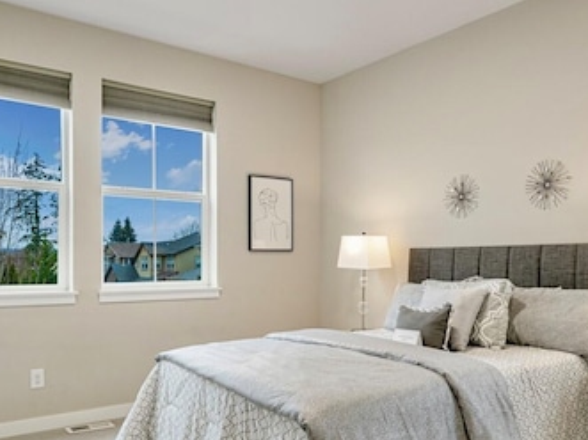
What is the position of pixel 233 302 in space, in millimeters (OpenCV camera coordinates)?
(-481, 685, 4662)

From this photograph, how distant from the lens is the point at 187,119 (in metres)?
4.58

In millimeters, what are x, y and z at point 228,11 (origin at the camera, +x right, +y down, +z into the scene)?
(-409, -1336, 3850)

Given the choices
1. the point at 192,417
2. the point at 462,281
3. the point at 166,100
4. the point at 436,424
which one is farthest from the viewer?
the point at 166,100

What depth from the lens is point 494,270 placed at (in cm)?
350

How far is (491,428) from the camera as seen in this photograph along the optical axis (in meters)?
2.15

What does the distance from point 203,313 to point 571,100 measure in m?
3.00

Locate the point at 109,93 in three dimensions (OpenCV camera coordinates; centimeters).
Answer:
(-130, -89, 426)

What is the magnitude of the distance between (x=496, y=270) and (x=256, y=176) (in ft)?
7.18

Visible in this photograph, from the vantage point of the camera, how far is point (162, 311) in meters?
4.33

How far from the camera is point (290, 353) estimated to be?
8.64 ft

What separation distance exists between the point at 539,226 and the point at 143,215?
285cm

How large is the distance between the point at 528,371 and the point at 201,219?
2.93 meters

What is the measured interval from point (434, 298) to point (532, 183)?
97 cm

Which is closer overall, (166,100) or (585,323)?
(585,323)

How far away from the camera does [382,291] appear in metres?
4.49

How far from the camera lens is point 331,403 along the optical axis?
6.25ft

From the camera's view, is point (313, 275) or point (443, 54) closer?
point (443, 54)

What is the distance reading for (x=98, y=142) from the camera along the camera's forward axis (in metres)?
4.16

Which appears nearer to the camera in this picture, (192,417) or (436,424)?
(436,424)

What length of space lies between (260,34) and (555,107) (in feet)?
6.84

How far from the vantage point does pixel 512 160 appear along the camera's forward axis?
3.56 m

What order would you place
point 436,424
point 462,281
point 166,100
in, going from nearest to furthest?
point 436,424, point 462,281, point 166,100
